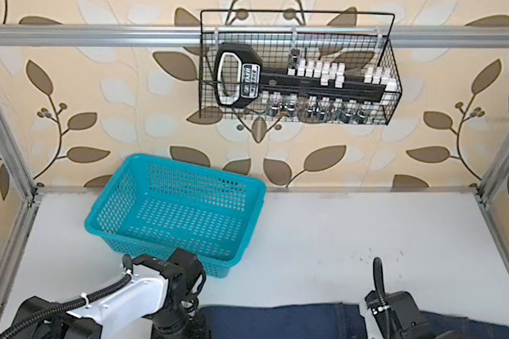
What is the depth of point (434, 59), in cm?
98.6
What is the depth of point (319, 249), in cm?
112.2
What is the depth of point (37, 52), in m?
0.98
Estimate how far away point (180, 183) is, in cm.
116.7
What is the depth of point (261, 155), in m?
1.19
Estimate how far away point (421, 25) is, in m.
0.93
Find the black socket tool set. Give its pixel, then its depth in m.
(298, 88), 0.860 m
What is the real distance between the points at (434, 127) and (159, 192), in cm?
67.1
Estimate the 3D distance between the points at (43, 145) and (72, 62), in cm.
25.5
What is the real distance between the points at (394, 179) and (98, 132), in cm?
75.0
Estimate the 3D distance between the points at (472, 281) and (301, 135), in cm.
50.4
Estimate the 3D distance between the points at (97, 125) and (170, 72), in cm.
22.4
